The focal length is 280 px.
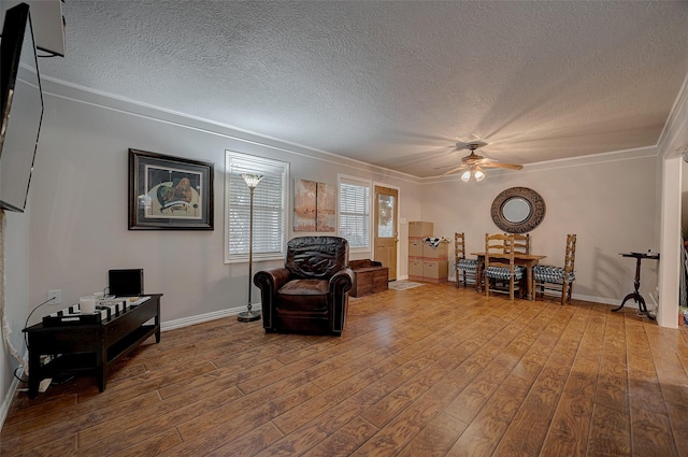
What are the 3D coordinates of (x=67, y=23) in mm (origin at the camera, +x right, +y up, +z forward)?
(-1756, 1302, 1771)

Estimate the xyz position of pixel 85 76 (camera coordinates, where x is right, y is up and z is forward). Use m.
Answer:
(-2.22, 1.30, 2.40)

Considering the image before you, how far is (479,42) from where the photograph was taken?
6.14 feet

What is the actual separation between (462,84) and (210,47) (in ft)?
6.64

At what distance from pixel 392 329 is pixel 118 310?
2.53 metres

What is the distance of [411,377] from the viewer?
2098 mm

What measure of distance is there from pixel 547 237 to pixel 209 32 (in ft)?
18.7

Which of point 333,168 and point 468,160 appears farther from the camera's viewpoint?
point 333,168

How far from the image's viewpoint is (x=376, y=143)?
13.6 feet

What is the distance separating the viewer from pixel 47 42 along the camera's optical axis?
168 cm

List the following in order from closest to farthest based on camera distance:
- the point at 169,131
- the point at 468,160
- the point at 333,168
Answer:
the point at 169,131 < the point at 468,160 < the point at 333,168

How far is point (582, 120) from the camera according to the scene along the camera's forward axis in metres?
3.13

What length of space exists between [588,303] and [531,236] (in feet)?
4.45

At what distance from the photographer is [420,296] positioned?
468 cm

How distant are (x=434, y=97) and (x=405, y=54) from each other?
761 mm

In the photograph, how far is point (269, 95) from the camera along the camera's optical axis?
105 inches

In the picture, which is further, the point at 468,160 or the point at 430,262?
the point at 430,262

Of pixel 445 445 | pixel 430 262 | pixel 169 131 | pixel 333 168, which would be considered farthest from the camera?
pixel 430 262

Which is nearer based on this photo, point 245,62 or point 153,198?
point 245,62

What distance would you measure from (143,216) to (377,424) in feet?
9.51

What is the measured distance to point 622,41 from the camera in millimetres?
1826

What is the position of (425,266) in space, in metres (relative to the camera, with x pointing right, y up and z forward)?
(1.76, -0.82, 6.06)

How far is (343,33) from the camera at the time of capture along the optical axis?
1.82m
